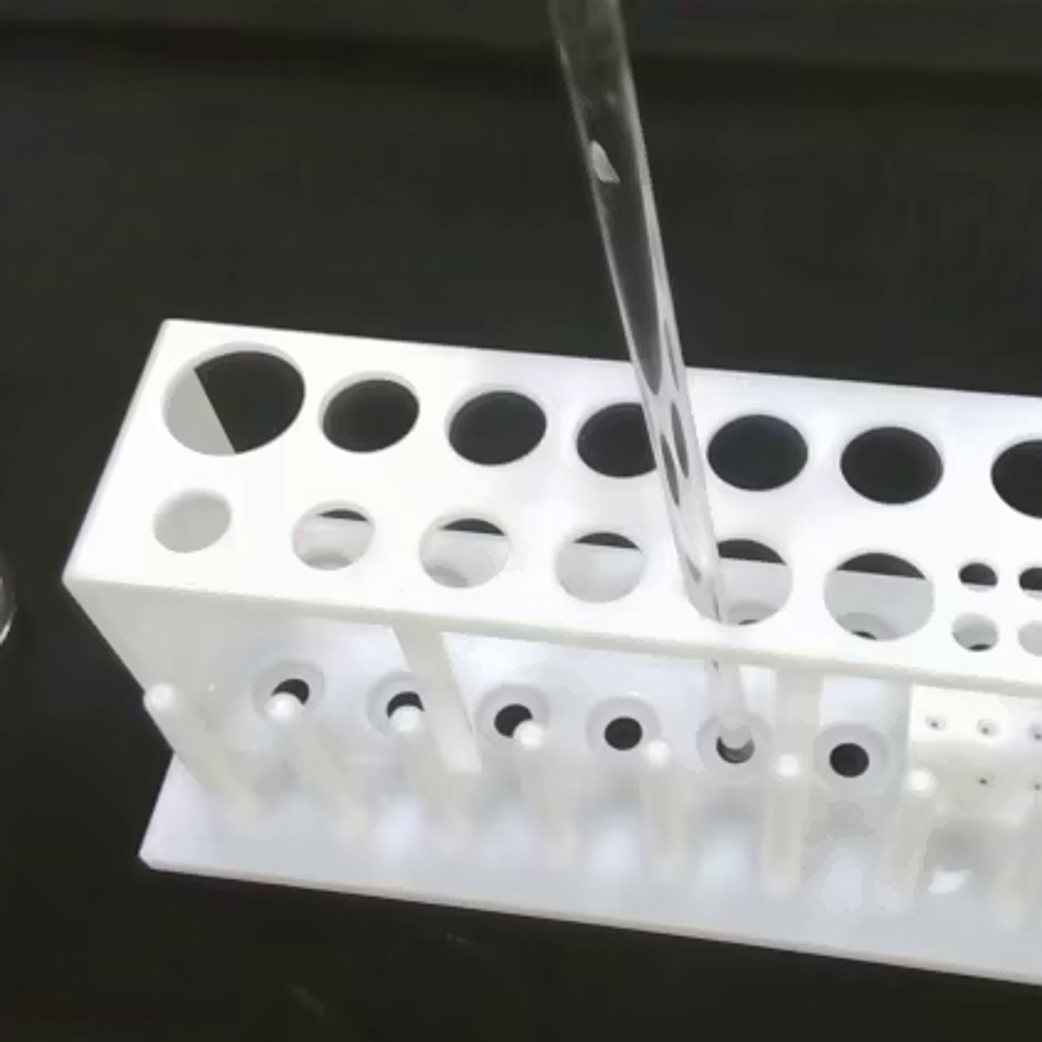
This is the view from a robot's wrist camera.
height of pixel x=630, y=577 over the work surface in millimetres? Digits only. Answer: 77
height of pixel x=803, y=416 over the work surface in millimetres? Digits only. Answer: 88
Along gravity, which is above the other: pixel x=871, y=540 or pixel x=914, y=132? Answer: pixel x=871, y=540
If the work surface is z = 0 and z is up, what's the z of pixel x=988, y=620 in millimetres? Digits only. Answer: 89
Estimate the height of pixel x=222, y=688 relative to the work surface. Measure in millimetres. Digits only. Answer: 21
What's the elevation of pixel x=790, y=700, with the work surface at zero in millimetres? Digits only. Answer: 70
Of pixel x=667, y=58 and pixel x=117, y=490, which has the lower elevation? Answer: pixel x=667, y=58
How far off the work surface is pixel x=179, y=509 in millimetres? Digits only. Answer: 85
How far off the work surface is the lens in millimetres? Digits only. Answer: 351
